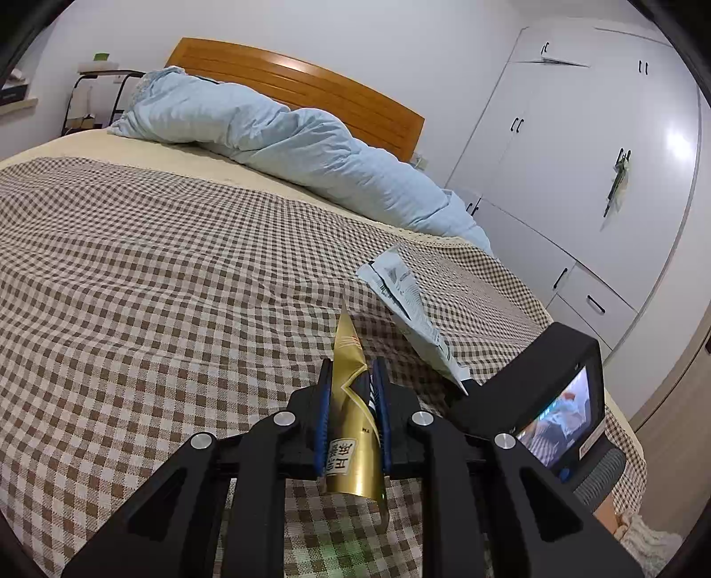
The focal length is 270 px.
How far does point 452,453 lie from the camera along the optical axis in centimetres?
5.9

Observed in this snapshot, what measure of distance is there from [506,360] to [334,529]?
33.8cm

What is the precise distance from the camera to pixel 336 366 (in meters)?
0.112

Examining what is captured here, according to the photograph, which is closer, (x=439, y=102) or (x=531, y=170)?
(x=531, y=170)

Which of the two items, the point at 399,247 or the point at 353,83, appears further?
the point at 353,83

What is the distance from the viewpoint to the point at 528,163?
127.8cm

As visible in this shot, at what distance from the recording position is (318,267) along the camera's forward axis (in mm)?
337

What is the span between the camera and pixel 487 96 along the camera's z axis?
1562 mm

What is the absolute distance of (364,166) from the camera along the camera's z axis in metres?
0.646

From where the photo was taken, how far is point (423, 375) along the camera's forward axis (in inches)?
9.66

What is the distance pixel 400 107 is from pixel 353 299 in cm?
177.9

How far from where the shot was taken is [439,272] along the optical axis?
1.863ft

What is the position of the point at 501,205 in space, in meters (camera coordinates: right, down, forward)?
(0.950, -0.593, 1.474)

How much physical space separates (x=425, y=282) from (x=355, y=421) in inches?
16.76

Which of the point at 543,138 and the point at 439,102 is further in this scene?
the point at 439,102

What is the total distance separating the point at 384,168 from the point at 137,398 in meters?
0.726

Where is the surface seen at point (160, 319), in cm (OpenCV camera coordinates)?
(-14.0, 1.5, 16.5)
